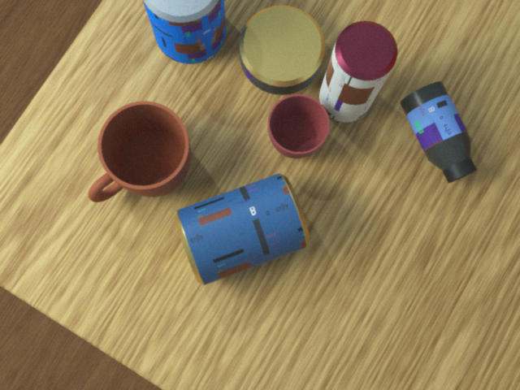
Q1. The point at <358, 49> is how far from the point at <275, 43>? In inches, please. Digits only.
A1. 5

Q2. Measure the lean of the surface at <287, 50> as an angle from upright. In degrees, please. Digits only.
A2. 90

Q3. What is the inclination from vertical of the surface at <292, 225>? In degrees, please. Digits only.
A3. 63

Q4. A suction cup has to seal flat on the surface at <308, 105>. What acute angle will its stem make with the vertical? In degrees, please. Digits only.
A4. 84

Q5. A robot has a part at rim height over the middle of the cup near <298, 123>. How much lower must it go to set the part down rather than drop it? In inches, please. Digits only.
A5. 2

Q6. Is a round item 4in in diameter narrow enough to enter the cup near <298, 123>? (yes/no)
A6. No

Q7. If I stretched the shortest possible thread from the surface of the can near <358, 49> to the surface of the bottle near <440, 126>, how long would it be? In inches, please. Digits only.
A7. 1

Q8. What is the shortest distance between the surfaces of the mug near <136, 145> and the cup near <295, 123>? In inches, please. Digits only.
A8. 3

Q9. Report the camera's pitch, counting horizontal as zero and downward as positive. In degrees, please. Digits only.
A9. 80

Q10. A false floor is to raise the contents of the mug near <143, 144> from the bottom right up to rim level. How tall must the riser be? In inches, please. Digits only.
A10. 3

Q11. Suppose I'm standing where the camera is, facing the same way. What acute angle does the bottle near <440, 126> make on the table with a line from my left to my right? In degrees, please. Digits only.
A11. 66

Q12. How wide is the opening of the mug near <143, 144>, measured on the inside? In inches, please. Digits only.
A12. 3

